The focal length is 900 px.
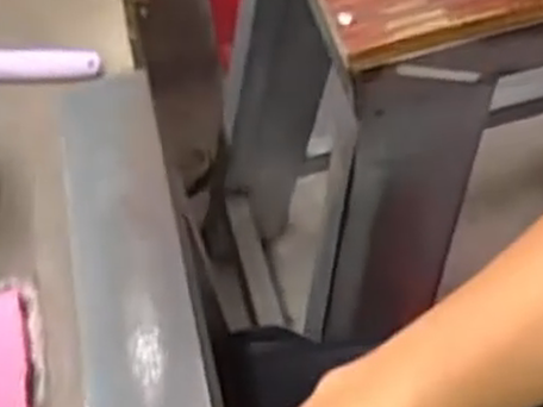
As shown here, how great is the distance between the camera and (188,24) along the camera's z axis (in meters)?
1.503

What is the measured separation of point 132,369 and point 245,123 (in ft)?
2.213

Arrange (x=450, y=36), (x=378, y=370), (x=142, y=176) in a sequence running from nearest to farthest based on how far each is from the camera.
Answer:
1. (x=378, y=370)
2. (x=142, y=176)
3. (x=450, y=36)

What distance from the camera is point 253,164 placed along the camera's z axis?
3.612 ft

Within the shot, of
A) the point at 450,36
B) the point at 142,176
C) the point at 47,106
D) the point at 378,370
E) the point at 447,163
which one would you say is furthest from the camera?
the point at 447,163

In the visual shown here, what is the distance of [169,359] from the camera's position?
1.308ft

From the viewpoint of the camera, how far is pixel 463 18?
54.4 centimetres

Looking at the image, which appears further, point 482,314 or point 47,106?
point 47,106

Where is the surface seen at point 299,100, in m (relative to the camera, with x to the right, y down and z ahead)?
(0.034, -0.123, 1.064)

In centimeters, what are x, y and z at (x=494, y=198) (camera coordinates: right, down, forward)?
(32.0, -0.7, 126.6)

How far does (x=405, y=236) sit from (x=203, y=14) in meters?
0.902

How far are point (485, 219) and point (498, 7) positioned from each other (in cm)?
77.7

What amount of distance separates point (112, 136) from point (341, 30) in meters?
0.166

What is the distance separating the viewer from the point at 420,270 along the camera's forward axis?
739mm

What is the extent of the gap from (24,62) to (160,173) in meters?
0.111

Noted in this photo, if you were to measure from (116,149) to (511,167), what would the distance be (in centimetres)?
87.4

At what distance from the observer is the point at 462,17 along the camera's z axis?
0.545 meters

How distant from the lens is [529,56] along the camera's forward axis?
1.891ft

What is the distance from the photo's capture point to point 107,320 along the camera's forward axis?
409 millimetres

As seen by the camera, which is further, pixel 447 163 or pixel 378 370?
pixel 447 163

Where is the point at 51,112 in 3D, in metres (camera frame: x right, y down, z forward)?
(-0.114, -0.050, 0.493)

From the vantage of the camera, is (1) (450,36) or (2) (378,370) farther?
(1) (450,36)

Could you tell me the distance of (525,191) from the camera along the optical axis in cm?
129.0
